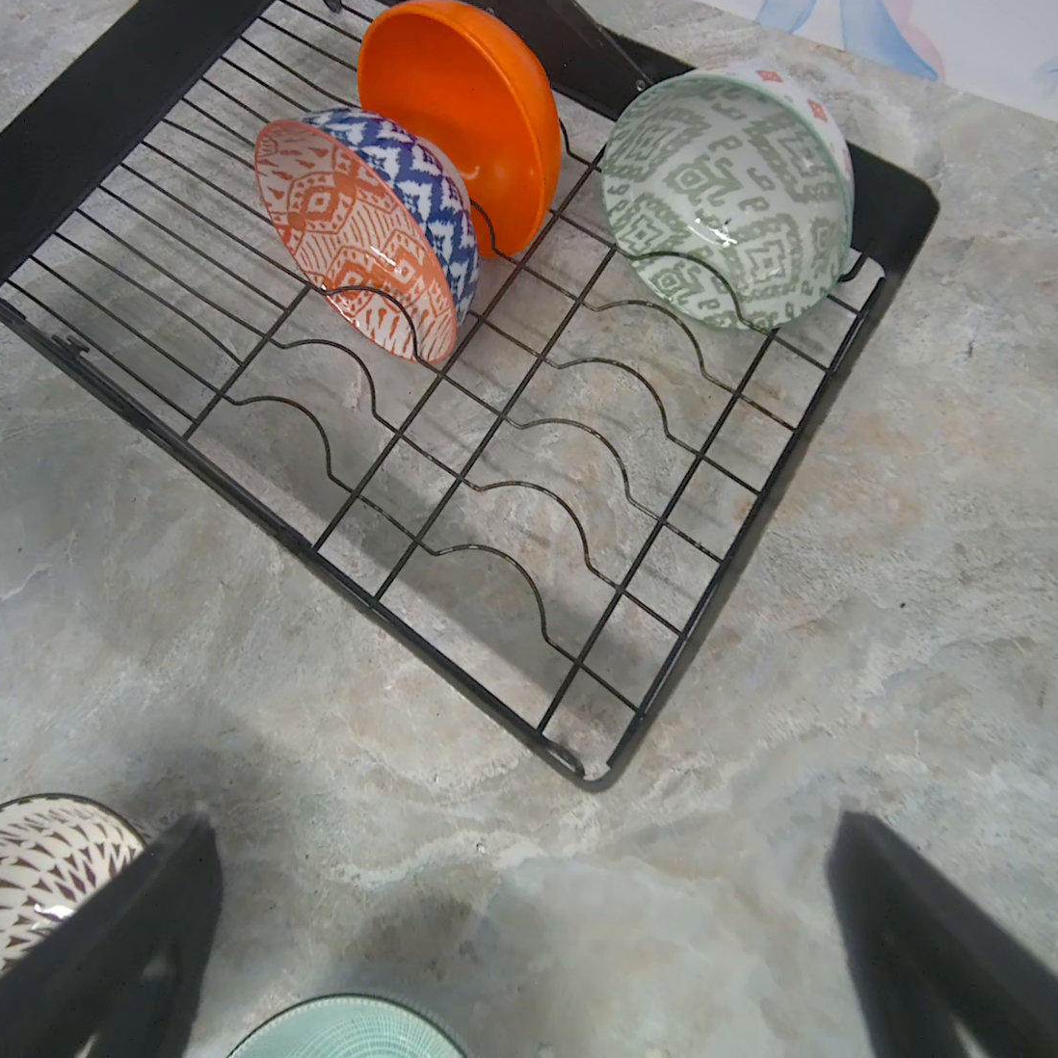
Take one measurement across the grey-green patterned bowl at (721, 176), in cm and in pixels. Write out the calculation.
True size ~ 11.7 cm
Edge pixels: (636, 99), (814, 303)
Size in the image = sqrt((814 - 636)**2 + (303 - 99)**2) = 271 px
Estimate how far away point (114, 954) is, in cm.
6.9
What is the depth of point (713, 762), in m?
0.286
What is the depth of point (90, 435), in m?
0.351
